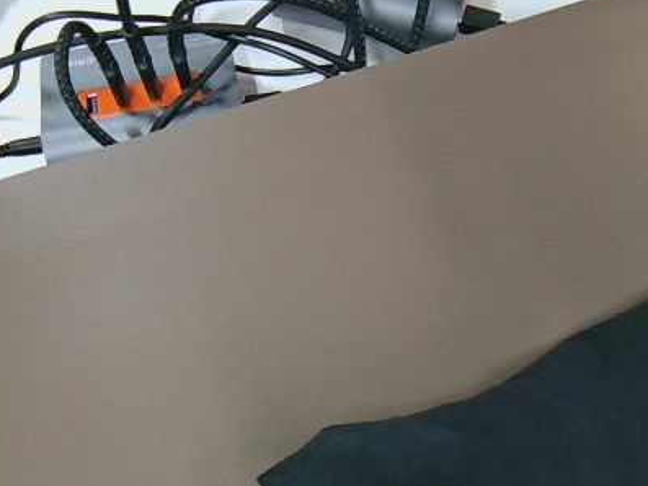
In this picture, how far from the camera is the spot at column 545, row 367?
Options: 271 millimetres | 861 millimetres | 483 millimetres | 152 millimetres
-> 271 millimetres
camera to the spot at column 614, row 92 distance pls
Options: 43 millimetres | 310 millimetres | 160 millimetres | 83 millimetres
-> 310 millimetres
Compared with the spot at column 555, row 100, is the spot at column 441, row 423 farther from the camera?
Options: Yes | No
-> No
